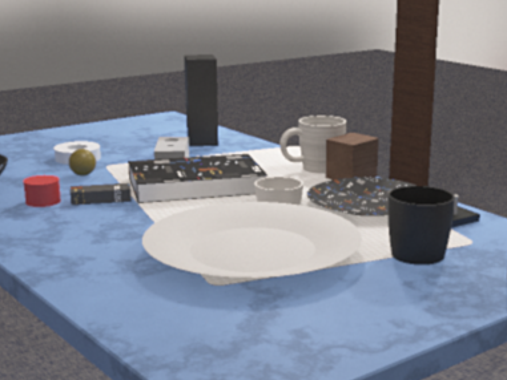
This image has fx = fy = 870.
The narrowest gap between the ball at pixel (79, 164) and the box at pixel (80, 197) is 93 mm.
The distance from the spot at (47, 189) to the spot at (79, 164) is 128 mm.
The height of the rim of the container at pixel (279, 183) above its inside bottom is 23 mm.
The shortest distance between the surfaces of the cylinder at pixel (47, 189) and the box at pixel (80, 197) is 13 mm.
